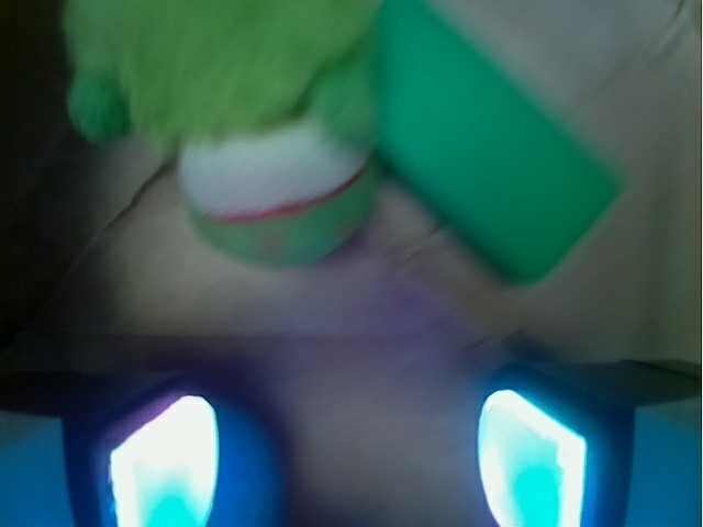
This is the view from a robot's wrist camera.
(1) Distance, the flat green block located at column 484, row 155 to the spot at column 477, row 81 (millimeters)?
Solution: 14 millimeters.
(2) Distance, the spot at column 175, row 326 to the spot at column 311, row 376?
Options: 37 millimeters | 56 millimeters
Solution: 37 millimeters
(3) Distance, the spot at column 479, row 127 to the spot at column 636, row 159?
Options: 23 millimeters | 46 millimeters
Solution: 46 millimeters
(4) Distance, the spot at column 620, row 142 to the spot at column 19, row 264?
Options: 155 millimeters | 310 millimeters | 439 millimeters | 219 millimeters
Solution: 155 millimeters
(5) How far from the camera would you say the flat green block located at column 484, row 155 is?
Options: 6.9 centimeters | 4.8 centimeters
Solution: 6.9 centimeters
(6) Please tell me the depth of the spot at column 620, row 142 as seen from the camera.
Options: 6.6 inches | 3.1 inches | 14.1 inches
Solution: 3.1 inches
